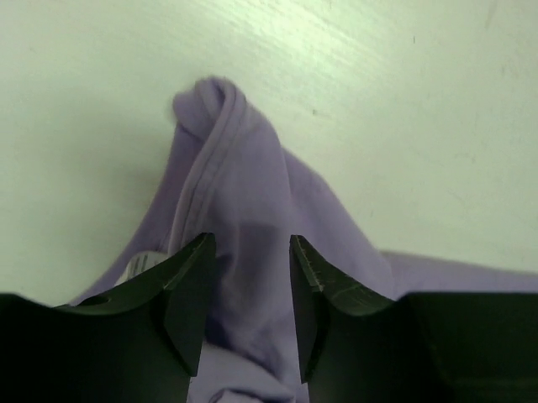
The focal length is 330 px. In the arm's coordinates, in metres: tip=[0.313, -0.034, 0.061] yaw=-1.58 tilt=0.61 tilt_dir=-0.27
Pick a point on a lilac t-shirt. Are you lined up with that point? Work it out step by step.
Lilac t-shirt: pixel (232, 185)
Where the gripper would land if lowered straight down: (244, 222)
Offset right in the picture ~ -0.005 m
Offset up in the picture ~ 0.020 m
Picture right, in the arm's axes = (cos(yaw), sin(yaw)) = (cos(-1.58), sin(-1.58)) = (-0.009, -1.000)
Picture up, in the arm's axes = (-sin(yaw), cos(yaw)) = (1.000, -0.009)
Move = offset right * picture right + offset up * picture up = -0.005 * (-0.009, -1.000) + 0.020 * (1.000, -0.009) = (0.020, 0.005) m
New position = tip + move = (0.313, -0.034) + (0.020, 0.005) = (0.333, -0.029) m
Distance to move = sqrt(0.020**2 + 0.005**2) = 0.021 m
Lined up (within 0.02 m)? 0.021 >= 0.02, so no
